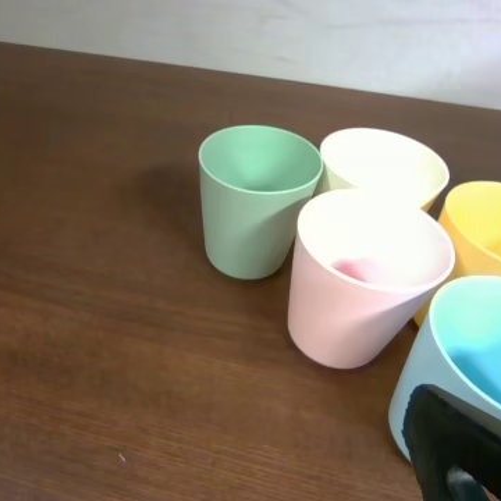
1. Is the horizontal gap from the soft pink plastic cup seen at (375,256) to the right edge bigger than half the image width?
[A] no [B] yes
A
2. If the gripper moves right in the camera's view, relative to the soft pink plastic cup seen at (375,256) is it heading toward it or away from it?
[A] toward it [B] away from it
A
